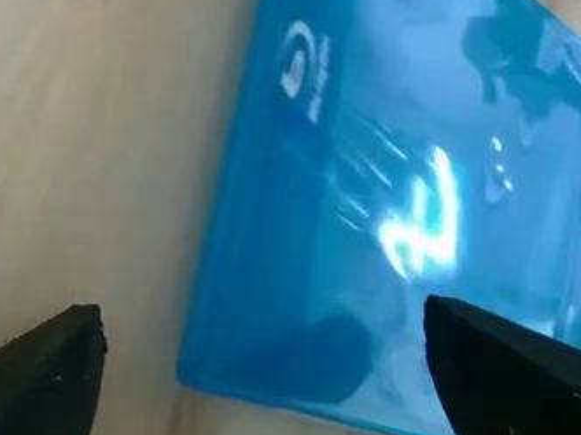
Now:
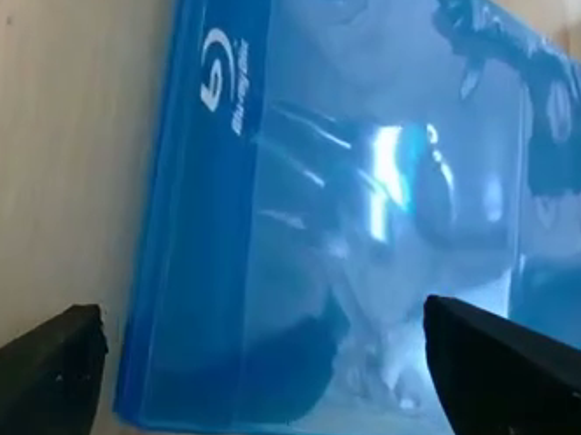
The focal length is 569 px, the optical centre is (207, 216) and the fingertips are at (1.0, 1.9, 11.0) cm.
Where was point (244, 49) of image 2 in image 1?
[325, 44]
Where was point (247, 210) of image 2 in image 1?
[316, 200]
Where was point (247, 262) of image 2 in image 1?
[312, 250]
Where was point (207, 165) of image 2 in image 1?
[280, 150]
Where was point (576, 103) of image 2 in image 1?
out of view
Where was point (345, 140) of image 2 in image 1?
[402, 151]
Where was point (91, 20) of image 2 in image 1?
[177, 7]
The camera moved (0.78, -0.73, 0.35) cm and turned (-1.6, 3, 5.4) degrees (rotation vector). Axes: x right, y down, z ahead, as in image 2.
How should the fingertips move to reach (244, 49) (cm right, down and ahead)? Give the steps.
Match in image 1: (325, 44)
Lens distortion: small
Without the rotation = (325, 44) rotated by (1.6, -3, -5.4) degrees = (278, 19)
Disparity in x = 278 - 244 = 34 px
Pixels from centre = 278 - 207 = 71 px
Depth = (focal length * move right - pixels from centre * move ahead) / disparity = (569 * 0.78 - 71 * 0.35) / 34 = (443.82 - 24.85) / 34 = 418.97 / 34 = 12.3 cm
Right of the camera = (x - centre x) * depth / focal length = (244 - 207) * 12.3 / 569 = 0.8 cm
Down from the camera = (y - centre y) * depth / focal length = (49 - 216) * 12.3 / 569 = -3.6 cm
From the fingertips = (right, down, depth) - fingertips = (0.8, -3.6, 12.3) - (1.0, 1.9, 11.0) = (-0.2, -5.5, 1.3) cm
Would the fingertips close on that exact spot? no
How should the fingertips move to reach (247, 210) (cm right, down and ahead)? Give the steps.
Match in image 1: (316, 200)
Lens distortion: small
Without the rotation = (316, 200) rotated by (1.6, -3, -5.4) degrees = (283, 176)
Disparity in x = 283 - 247 = 36 px
Pixels from centre = 283 - 207 = 76 px
Depth = (focal length * move right - pixels from centre * move ahead) / disparity = (569 * 0.78 - 76 * 0.35) / 36 = (443.82 - 26.6) / 36 = 417.22 / 36 = 11.6 cm
Right of the camera = (x - centre x) * depth / focal length = (247 - 207) * 11.6 / 569 = 0.8 cm
Down from the camera = (y - centre y) * depth / focal length = (210 - 216) * 11.6 / 569 = -0.1 cm
From the fingertips = (right, down, depth) - fingertips = (0.8, -0.1, 11.6) - (1.0, 1.9, 11.0) = (-0.2, -2.0, 0.6) cm
Would the fingertips close on that exact spot? maybe
